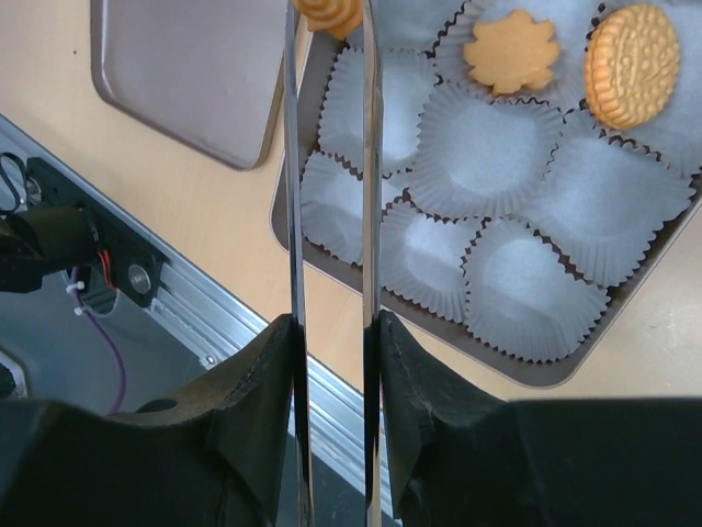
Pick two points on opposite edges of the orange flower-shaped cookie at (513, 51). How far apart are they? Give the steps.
Actual size ≈ 4.3 cm
Opposite edges: (465, 58), (560, 45)
Size in the image = √((560 − 465)² + (58 − 45)²) = 96 px
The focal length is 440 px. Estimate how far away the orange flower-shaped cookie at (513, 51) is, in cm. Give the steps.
Depth = focal length × actual size / size in the image = 440 × 4.3 / 96 = 19.7 cm
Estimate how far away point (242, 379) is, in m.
0.088
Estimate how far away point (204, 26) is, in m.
0.309
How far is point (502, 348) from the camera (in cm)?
23.8
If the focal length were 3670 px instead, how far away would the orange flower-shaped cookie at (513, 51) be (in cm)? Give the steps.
Depth = focal length × actual size / size in the image = 3670 × 4.3 / 96 = 164.4 cm
